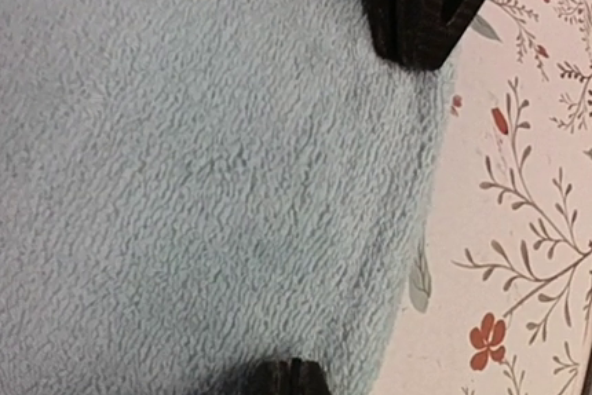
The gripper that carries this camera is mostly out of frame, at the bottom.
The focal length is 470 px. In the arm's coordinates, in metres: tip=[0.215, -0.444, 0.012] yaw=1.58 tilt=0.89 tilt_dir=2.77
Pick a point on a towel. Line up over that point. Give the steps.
Towel: pixel (143, 157)
Going straight down, the gripper lands at: (289, 381)
Error right in the picture ≈ -0.035 m
Error up in the picture ≈ 0.045 m
Picture right, in the arm's axes = (cos(yaw), sin(yaw)) = (cos(1.58), sin(1.58)) = (-0.009, 1.000)
Picture up, in the arm's axes = (-sin(yaw), cos(yaw)) = (-1.000, -0.009)
Move = error right * picture right + error up * picture up = -0.035 * (-0.009, 1.000) + 0.045 * (-1.000, -0.009) = (-0.045, -0.035) m
Target = tip + move = (0.215, -0.444) + (-0.045, -0.035) = (0.170, -0.479) m
Distance to move = sqrt((-0.045)^2 + (-0.035)^2) = 0.057 m
Already lined up (within 0.02 m)? 0.057 >= 0.02, so no
